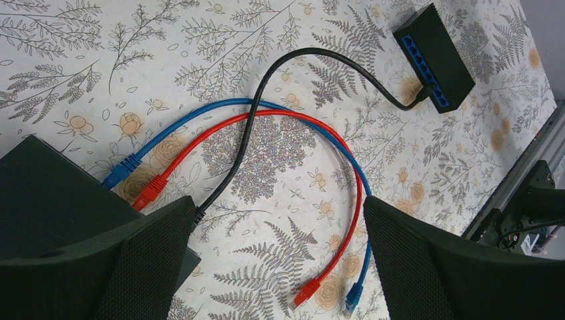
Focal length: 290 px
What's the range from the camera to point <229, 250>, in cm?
28.6 cm

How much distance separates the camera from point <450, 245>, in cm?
8.2 cm

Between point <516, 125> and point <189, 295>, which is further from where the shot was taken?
Point <516, 125>

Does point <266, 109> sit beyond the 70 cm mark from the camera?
No

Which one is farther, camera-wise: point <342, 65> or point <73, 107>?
Point <342, 65>

